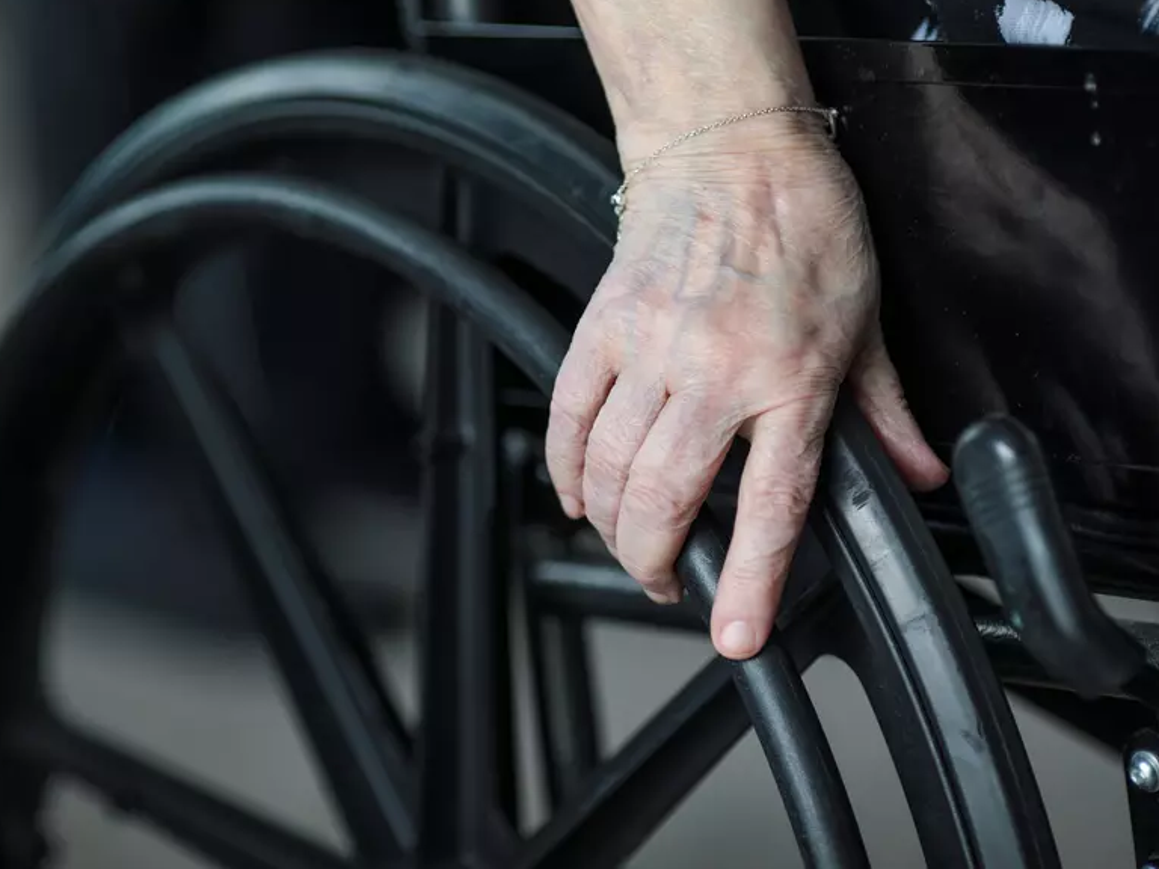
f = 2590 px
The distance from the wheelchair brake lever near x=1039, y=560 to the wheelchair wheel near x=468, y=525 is 26 cm.
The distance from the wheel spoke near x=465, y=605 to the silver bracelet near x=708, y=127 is 19 cm.
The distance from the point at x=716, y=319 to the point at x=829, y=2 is 11 cm.
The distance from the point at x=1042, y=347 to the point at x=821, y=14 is 12 cm.
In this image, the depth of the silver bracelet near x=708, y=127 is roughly 72 cm.
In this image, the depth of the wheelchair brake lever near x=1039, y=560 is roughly 62 cm.
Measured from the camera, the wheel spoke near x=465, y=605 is 83 cm away.
